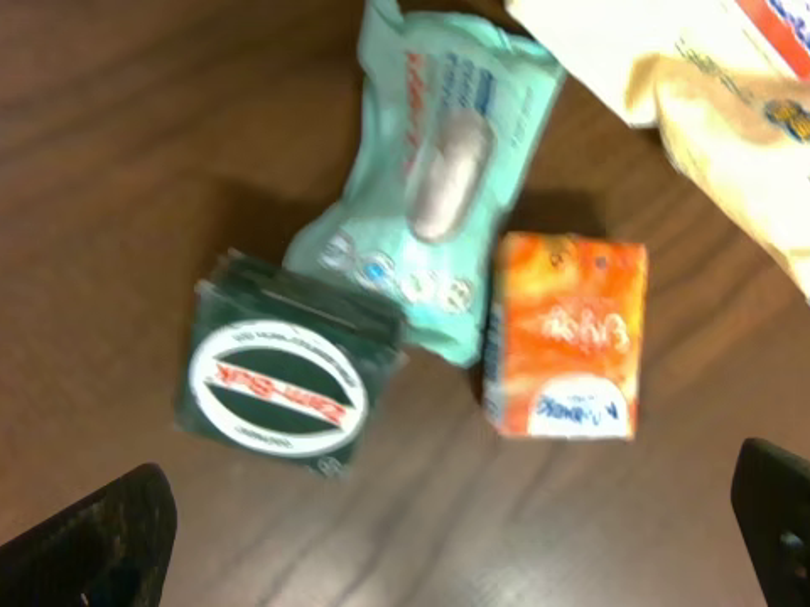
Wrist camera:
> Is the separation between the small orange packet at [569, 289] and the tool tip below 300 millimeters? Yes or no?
Yes.
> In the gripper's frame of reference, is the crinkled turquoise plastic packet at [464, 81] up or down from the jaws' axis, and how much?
Up 62 millimeters.
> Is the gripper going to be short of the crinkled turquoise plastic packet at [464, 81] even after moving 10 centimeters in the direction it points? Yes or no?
Yes.
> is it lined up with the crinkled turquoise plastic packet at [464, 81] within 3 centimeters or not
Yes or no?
No.
